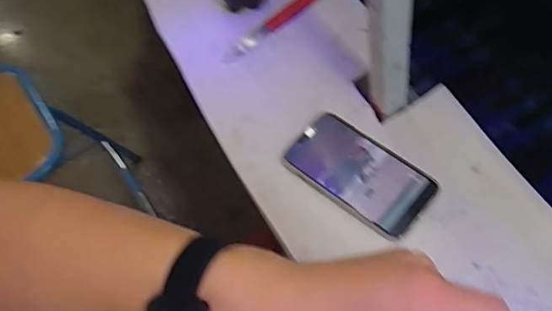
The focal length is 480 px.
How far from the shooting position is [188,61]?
25.50 inches

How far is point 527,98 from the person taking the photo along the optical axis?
1.951 ft

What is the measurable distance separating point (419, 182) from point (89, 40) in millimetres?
1474

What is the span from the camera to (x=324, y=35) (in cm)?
61.2

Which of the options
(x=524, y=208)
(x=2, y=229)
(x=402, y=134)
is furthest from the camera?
(x=402, y=134)

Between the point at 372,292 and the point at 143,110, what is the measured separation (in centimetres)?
141.0

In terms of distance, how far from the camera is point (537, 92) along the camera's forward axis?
0.596m

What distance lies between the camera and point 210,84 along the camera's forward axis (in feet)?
2.030

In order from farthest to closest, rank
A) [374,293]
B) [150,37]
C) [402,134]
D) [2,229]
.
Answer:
1. [150,37]
2. [402,134]
3. [2,229]
4. [374,293]

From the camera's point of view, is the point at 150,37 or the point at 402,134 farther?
the point at 150,37

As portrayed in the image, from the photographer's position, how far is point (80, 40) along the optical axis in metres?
1.695

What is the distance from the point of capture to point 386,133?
0.522 m

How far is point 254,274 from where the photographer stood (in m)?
0.266

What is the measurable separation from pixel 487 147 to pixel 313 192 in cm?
19.4

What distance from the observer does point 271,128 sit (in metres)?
0.557

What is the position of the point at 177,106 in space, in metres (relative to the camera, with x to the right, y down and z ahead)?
(-0.290, -0.146, 1.554)

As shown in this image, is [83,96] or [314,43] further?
[83,96]

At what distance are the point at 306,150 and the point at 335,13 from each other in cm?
21.2

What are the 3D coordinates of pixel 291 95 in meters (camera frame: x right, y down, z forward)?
(0.021, -0.071, 0.578)

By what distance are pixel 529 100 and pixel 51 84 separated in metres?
1.483

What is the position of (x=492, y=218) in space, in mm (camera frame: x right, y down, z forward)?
(217, 63, 448)

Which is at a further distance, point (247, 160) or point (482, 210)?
point (247, 160)

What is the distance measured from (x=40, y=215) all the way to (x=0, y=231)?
21 mm
